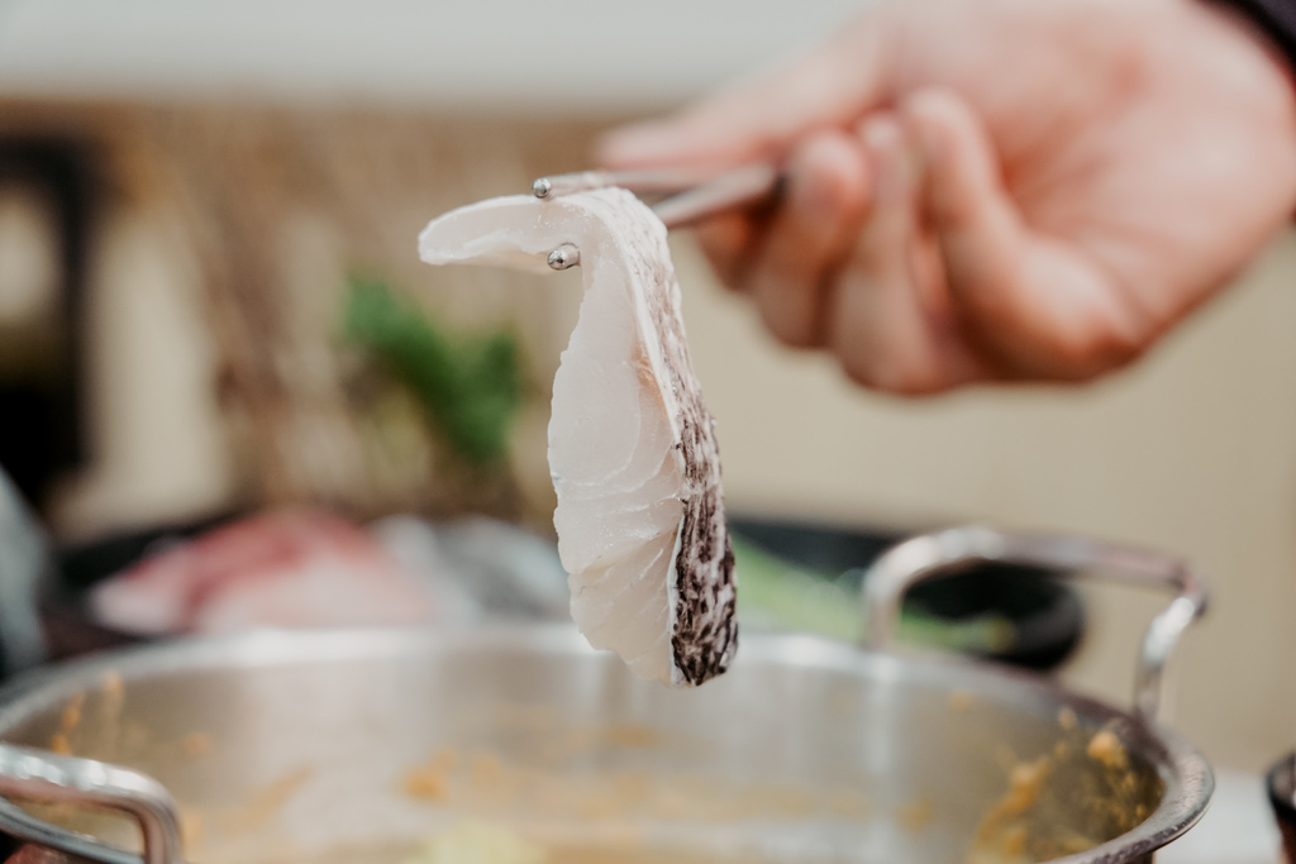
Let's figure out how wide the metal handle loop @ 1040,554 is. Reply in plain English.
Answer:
About 1.6 inches, judging by the image.
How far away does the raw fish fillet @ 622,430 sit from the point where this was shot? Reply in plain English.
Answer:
The raw fish fillet @ 622,430 sits about 11.7 inches away.
